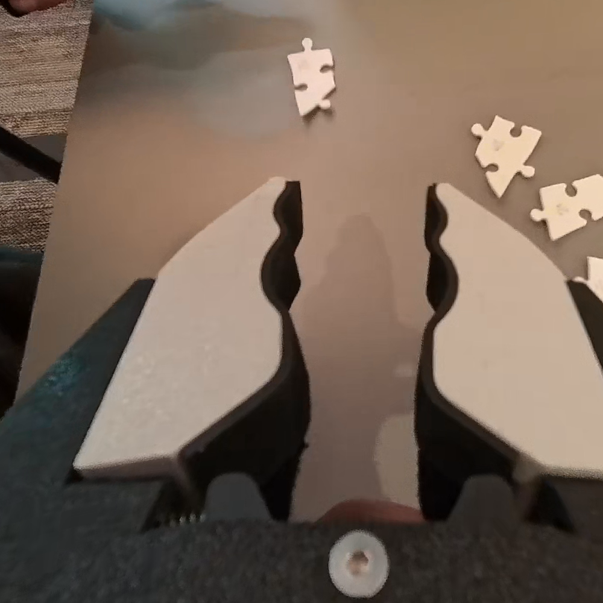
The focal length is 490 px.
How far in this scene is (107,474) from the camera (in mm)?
69

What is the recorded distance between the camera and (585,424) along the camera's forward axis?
6.6 centimetres

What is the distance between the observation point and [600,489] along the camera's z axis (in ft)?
0.196

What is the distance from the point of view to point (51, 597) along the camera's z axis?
0.055m

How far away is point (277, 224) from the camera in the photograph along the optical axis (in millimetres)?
107

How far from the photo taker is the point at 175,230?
0.794ft

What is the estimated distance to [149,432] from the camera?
0.072 meters

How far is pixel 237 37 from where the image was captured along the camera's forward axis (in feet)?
0.849
